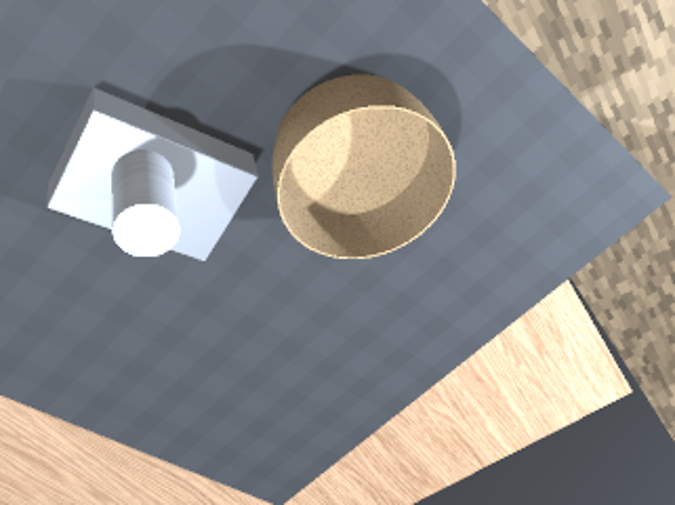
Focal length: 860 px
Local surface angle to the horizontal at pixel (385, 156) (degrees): 0 degrees
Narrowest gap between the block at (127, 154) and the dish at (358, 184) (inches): 0.3 in
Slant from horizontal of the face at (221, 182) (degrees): 0 degrees
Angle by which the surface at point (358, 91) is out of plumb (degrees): 5 degrees
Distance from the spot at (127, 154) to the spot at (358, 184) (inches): 5.3 in
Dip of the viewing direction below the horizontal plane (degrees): 50 degrees
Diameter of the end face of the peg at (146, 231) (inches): 1.2 in
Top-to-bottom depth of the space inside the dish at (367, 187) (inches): 1.4 in
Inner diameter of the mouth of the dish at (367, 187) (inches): 3.7 in
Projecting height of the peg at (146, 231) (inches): 1.9 in
